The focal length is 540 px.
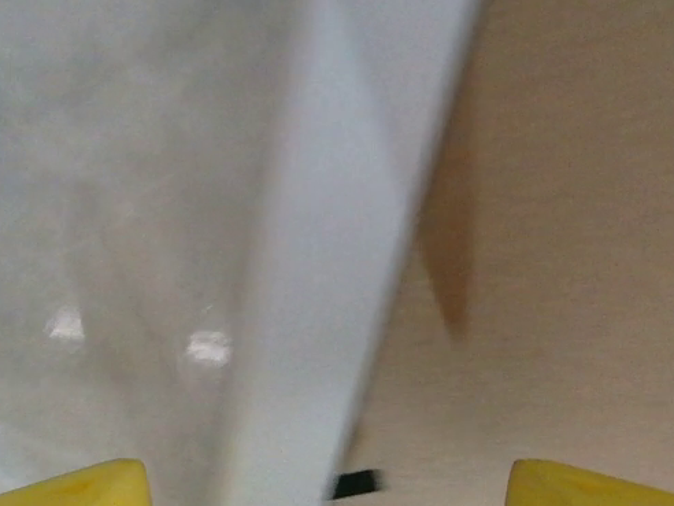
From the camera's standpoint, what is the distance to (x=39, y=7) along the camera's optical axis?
0.080m

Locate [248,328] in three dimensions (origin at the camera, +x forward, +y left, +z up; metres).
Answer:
(0.104, 0.017, -0.015)

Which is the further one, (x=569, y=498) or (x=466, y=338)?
(x=466, y=338)

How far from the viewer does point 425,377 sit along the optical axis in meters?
0.114

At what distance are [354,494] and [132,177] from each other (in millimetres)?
86

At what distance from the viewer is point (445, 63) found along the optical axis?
91mm

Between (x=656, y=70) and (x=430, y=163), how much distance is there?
43mm

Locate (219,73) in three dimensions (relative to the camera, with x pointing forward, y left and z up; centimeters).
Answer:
(8.7, 1.9, 2.8)

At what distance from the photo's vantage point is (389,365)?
0.367ft

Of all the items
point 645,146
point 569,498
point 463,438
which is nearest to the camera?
point 569,498

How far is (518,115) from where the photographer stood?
3.78 inches

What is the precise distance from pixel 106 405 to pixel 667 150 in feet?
0.393

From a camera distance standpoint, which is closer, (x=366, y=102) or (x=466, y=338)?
(x=366, y=102)

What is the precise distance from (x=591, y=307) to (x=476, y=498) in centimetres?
5.5

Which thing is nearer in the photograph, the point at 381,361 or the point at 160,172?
the point at 160,172

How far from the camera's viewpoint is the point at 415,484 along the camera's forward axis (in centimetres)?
12.6

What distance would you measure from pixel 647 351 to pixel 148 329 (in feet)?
0.353

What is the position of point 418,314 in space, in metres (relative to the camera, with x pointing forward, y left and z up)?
(0.108, -0.016, -0.013)

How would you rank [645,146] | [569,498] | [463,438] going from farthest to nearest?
1. [463,438]
2. [645,146]
3. [569,498]

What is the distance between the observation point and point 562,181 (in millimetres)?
102

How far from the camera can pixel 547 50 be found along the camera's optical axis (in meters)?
0.093

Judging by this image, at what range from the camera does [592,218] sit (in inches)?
4.16

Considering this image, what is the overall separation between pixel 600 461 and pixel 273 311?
0.092 m
